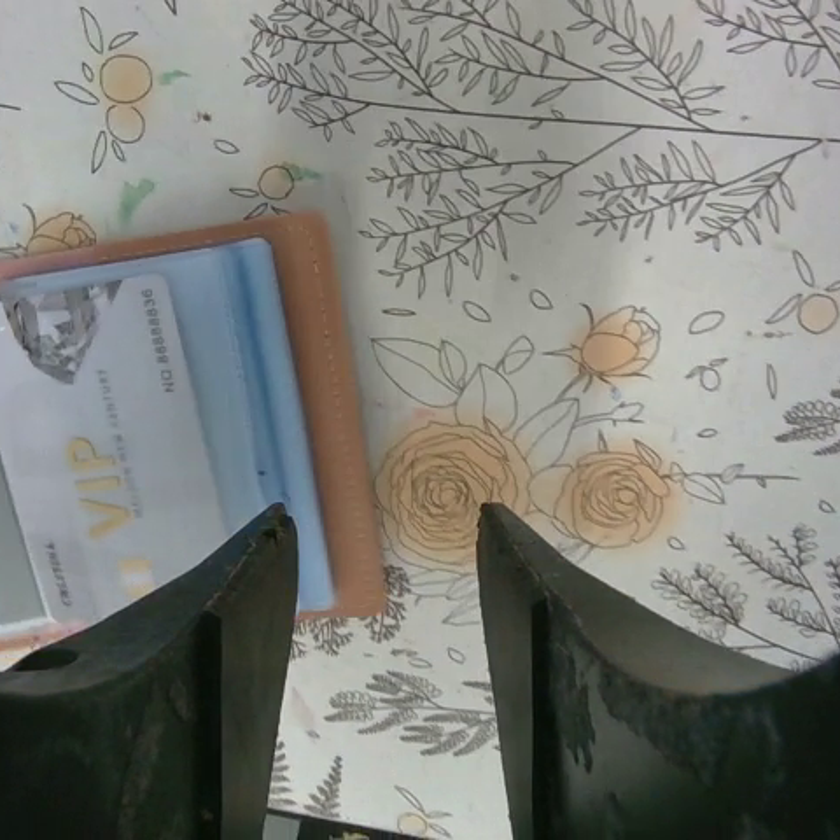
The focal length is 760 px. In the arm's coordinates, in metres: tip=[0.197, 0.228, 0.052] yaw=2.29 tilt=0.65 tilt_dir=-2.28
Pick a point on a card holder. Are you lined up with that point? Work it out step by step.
Card holder: pixel (266, 333)
Spot straight below the gripper: (408, 458)
Offset right in the picture ≈ -0.032 m
Offset up in the picture ≈ 0.033 m
Picture right, in the arm's axes = (cos(yaw), sin(yaw)) = (cos(2.29), sin(2.29)) = (-0.659, 0.752)
Picture up, in the arm's axes = (-sin(yaw), cos(yaw)) = (-0.752, -0.659)
Move = offset right × picture right + offset up × picture up = -0.032 × (-0.659, 0.752) + 0.033 × (-0.752, -0.659) = (-0.004, -0.046) m
New position = tip + move = (0.197, 0.228) + (-0.004, -0.046) = (0.193, 0.182) m
Length of the move = √((-0.004)² + (-0.046)²) = 0.046 m
Lined up (within 0.02 m)? 0.046 ≥ 0.02, so no
